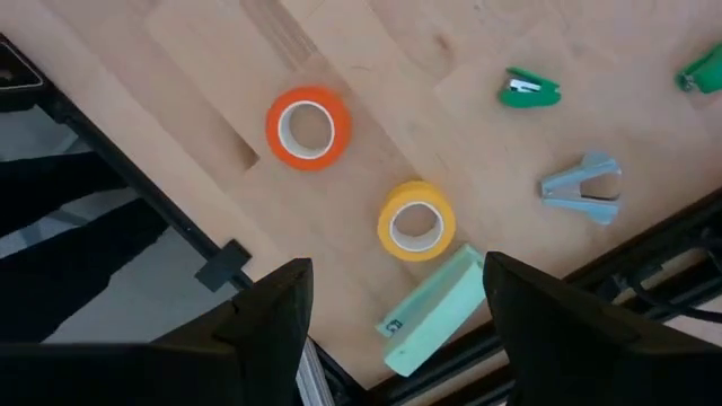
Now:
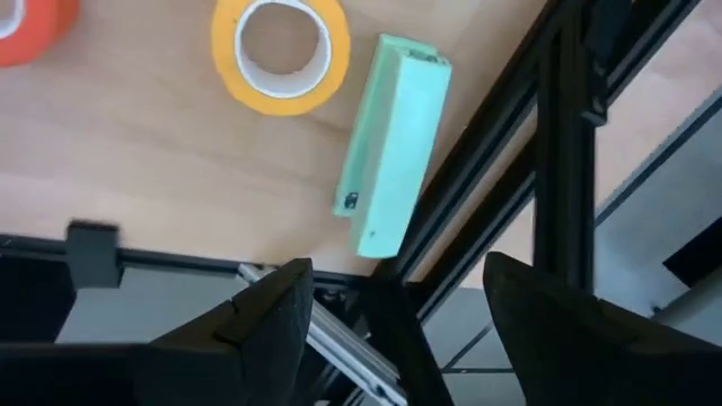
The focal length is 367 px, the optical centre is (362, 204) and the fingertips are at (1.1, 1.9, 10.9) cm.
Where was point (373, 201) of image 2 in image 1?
[414, 332]
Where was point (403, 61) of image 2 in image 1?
[472, 264]
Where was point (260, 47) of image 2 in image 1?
[403, 217]
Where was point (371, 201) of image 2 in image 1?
[413, 331]
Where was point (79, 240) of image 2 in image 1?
[226, 253]
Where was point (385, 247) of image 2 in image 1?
[403, 366]
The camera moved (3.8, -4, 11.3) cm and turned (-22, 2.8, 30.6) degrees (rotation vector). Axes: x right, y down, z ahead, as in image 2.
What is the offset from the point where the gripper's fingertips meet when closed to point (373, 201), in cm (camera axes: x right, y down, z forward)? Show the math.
Same point in image 1: (414, 332)
Lens distortion: small
Corrected for the turn = (414, 332) rotated by (22, -2.8, -30.6) degrees = (414, 155)
Parallax in y = 155 - 201 = -46 px
Pixels from centre = 155 - 204 = -49 px
Depth = (focal length * move down - pixels from centre * move ahead) / parallax = (367 * (-4) - (-49) * 11.3) / (-46) = (-1468 - (-553.7)) / (-46) = -914.3 / (-46) = 19.9 cm
Right of the camera = (x - centre x) * depth / focal length = (373 - 362) * 19.9 / 367 = 0.6 cm
Down from the camera = (y - centre y) * depth / focal length = (201 - 204) * 19.9 / 367 = -0.2 cm
Offset = (right, down, depth) - fingertips = (0.6, -0.2, 19.9) - (1.1, 1.9, 10.9) = (-0.5, -2.1, 9.0) cm
Between the fingers? no
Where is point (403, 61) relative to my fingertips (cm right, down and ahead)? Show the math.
Same point in image 1: (472, 264)
Lens distortion: small
Corrected for the turn = (472, 264) rotated by (22, -2.8, -30.6) degrees = (435, 66)
Parallax in x = 435 - 403 = 32 px
Pixels from centre = 435 - 362 = 73 px
Depth = (focal length * move right - pixels from centre * move ahead) / parallax = (367 * 3.8 - 73 * 11.3) / 32 = (1394.6 - 824.9) / 32 = 569.7 / 32 = 17.8 cm
Right of the camera = (x - centre x) * depth / focal length = (403 - 362) * 17.8 / 367 = 2.0 cm
Down from the camera = (y - centre y) * depth / focal length = (61 - 204) * 17.8 / 367 = -6.9 cm
Offset = (right, down, depth) - fingertips = (2.0, -6.9, 17.8) - (1.1, 1.9, 10.9) = (0.9, -8.8, 6.9) cm
Between the fingers? no
